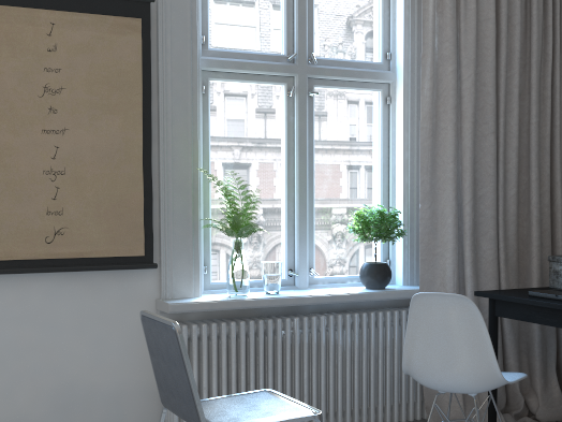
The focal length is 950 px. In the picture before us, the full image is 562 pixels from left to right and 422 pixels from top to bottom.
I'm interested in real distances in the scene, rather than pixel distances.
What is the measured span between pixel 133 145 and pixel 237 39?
0.75 metres

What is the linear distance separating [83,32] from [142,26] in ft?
0.81

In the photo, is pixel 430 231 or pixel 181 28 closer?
pixel 181 28

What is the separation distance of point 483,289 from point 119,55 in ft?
6.53

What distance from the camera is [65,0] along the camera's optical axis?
12.9 feet

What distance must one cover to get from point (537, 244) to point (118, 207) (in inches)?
79.4

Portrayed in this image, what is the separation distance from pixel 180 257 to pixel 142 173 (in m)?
0.40

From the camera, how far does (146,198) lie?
4.09m

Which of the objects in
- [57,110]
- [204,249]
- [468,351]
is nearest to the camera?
[468,351]

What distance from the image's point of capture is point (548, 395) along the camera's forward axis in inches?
180

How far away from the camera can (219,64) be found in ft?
14.2

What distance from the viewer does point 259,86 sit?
4.46m

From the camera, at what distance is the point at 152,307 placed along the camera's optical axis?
414 centimetres

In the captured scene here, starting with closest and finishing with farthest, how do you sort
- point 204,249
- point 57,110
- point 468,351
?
1. point 468,351
2. point 57,110
3. point 204,249

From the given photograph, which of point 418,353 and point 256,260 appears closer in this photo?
point 418,353

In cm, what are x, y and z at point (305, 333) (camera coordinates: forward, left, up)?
(428, -11, -55)

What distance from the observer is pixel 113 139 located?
403cm

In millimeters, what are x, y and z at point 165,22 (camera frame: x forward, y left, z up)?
(4131, 480, 795)

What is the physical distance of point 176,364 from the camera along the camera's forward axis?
3.13 meters

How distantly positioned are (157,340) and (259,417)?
433mm

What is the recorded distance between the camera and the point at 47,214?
3931 mm

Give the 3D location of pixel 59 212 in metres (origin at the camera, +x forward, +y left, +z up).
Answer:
(3.95, 0.89, -0.01)
